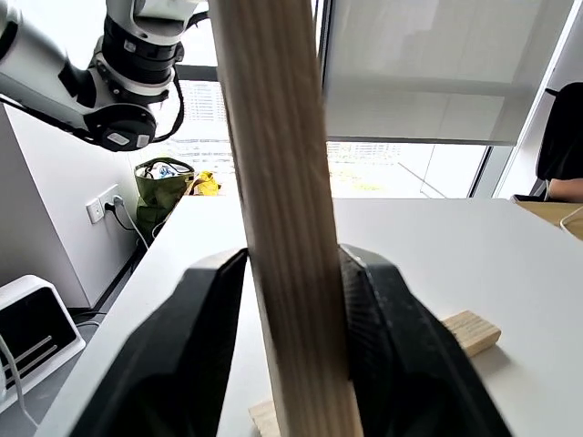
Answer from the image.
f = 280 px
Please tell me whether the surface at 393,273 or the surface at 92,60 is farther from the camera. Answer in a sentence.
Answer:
Between the surface at 393,273 and the surface at 92,60, the more distant from the lens is the surface at 92,60.
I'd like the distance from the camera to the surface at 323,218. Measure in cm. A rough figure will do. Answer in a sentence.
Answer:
The camera sees the surface at 323,218 at a depth of 8 centimeters.
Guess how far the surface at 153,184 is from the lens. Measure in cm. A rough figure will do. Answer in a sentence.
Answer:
The photo places the surface at 153,184 at a depth of 124 centimeters.
